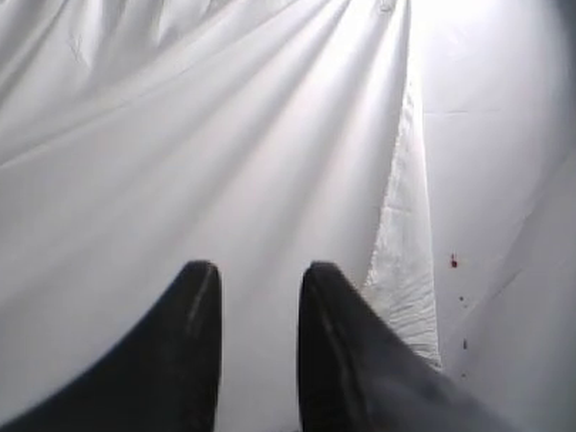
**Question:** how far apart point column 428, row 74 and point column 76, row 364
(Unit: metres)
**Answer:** I'd say 0.81m.

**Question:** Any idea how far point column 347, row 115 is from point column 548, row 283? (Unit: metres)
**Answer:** My estimate is 0.44m.

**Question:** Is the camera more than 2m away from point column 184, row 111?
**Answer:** No.

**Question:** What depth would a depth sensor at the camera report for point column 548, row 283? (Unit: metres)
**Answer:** I'd say 1.22m.

